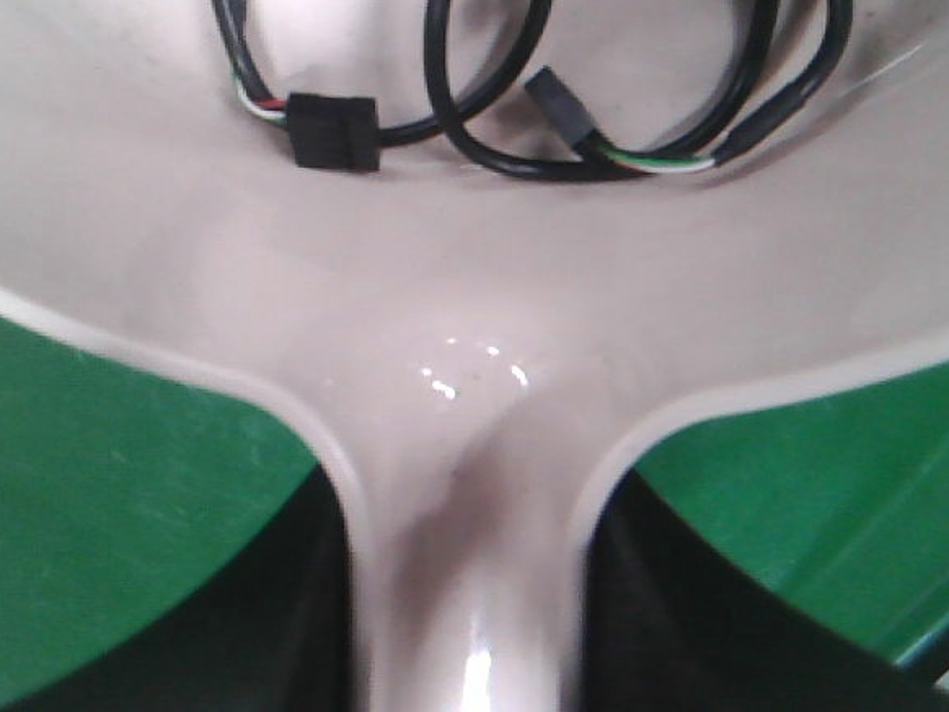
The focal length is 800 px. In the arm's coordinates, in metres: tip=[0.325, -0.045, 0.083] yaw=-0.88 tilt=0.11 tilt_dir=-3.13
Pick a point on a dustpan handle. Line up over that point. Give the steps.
Dustpan handle: at (462, 584)
Going straight down, the gripper lands at: (468, 486)
Gap right in the picture ≈ 0.001 m
Gap up in the picture ≈ 0.006 m (measured parallel to the ground, though from here the point appears below the landing spot)
Picture right, in the arm's axes = (cos(yaw), sin(yaw)) = (cos(-0.88), sin(-0.88)) = (0.637, -0.771)
Picture up, in the arm's axes = (-sin(yaw), cos(yaw)) = (0.771, 0.637)
Move = gap right × picture right + gap up × picture up = 0.001 × (0.637, -0.771) + 0.006 × (0.771, 0.637) = (0.005, 0.003) m
New position = tip + move = (0.325, -0.045) + (0.005, 0.003) = (0.330, -0.042) m
Length of the move = √(0.005² + 0.003²) = 0.006 m
Already lined up (within 0.02 m)? 0.006 < 0.02, so yes
